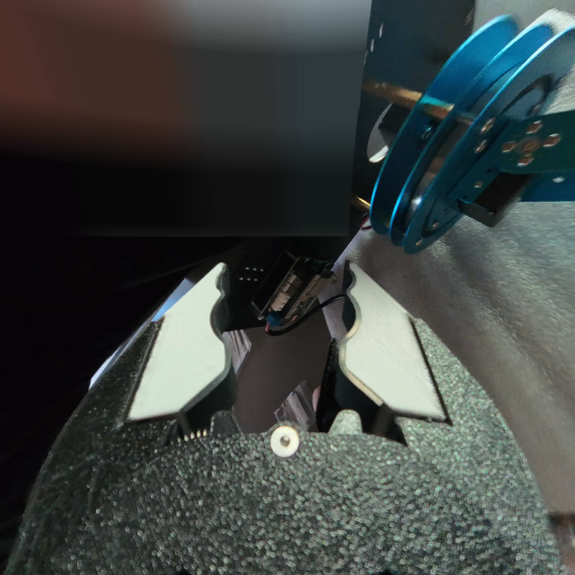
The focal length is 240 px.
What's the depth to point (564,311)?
15.3 cm
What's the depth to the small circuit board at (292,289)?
20.2 cm
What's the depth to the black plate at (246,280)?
19.3 cm
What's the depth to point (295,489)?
4.5 cm
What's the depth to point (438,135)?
11.1 cm
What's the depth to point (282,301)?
20.7 cm
